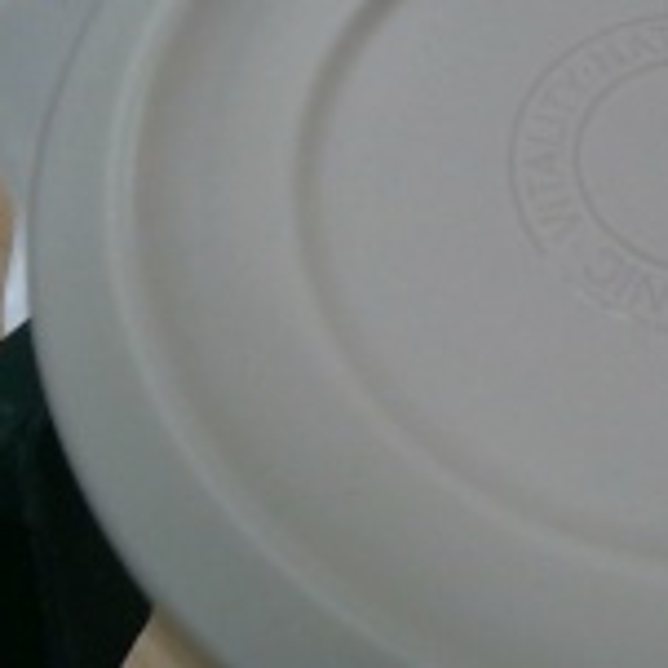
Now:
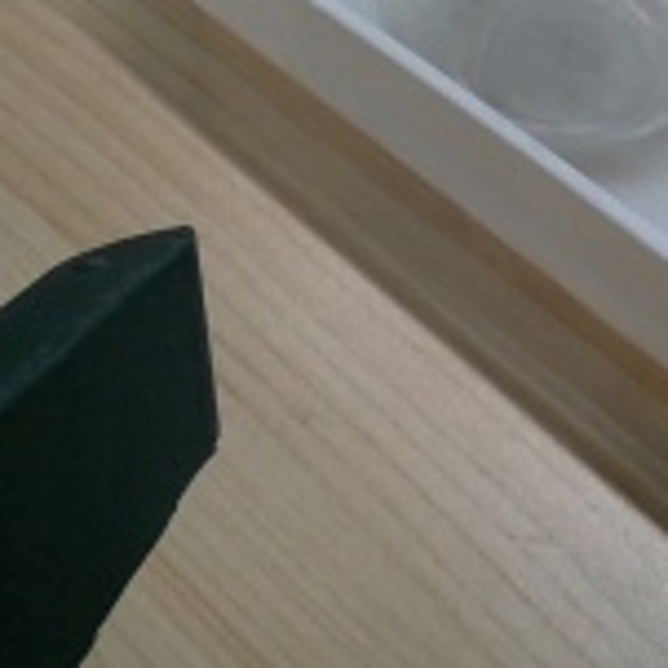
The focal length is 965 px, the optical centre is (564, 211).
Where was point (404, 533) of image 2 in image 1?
out of view
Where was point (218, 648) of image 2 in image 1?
out of view
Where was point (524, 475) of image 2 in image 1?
out of view
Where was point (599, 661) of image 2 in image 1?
out of view
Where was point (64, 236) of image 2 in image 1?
out of view
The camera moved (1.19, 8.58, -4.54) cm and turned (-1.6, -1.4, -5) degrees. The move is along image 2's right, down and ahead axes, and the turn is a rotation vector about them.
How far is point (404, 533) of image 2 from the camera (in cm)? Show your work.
Match in image 1: out of view, so can't triangulate
Estimated depth ≈ 16.7 cm
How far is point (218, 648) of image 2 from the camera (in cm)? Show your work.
Match in image 1: out of view, so can't triangulate
Estimated depth ≈ 15.6 cm
